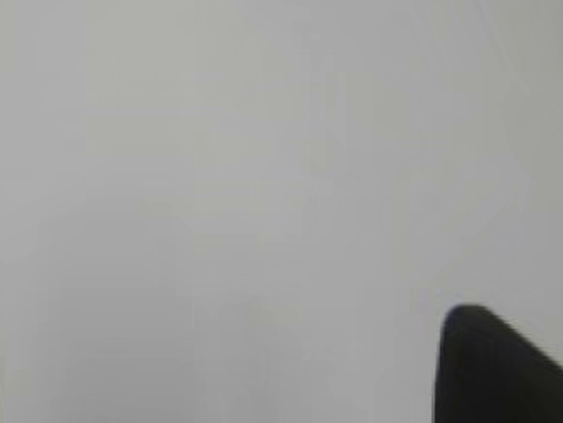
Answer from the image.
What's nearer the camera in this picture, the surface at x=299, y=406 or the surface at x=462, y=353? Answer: surface at x=462, y=353
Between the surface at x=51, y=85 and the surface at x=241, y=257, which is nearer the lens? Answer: surface at x=241, y=257
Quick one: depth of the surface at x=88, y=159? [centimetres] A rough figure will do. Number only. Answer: 49
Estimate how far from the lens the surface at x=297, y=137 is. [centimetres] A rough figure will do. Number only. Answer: 49
